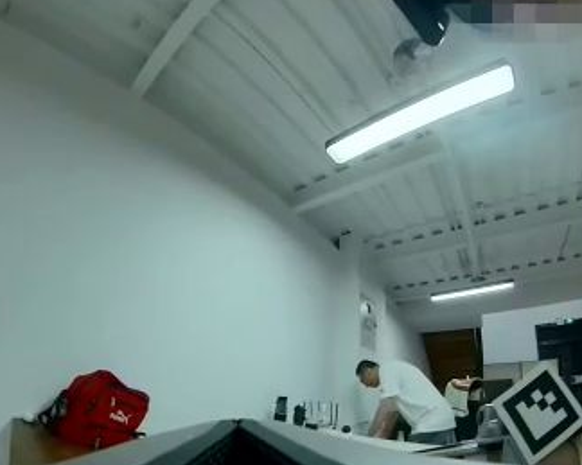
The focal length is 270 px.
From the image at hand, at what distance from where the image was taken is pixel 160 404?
1.055 metres

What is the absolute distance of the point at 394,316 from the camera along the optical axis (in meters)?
4.356

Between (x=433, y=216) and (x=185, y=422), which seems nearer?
(x=185, y=422)

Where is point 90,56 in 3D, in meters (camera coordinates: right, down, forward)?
(-1.168, -1.202, 1.346)

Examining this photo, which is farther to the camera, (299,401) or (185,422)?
(299,401)

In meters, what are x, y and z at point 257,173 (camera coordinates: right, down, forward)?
(-0.285, -0.534, 2.454)

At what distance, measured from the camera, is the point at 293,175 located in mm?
2497

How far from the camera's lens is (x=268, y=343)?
5.964 ft

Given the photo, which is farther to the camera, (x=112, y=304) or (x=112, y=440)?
(x=112, y=304)

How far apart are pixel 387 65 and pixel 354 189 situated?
0.999 meters

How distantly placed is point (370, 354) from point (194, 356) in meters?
2.122

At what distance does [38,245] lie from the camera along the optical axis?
85.7 centimetres

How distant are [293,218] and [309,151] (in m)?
0.626

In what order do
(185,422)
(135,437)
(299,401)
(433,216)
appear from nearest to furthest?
(135,437), (185,422), (299,401), (433,216)

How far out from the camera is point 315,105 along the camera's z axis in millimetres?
1911

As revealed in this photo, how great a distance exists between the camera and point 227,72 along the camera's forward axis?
5.462ft

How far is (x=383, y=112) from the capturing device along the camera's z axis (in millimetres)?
1563

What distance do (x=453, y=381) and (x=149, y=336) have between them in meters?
2.620

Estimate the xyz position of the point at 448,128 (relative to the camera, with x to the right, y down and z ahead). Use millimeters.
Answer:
(1110, -755, 1874)

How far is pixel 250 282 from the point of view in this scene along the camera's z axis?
1.854 m

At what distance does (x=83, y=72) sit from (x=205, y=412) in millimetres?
2158

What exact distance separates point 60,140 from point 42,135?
9.5cm

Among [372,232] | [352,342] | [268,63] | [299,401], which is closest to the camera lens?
[268,63]
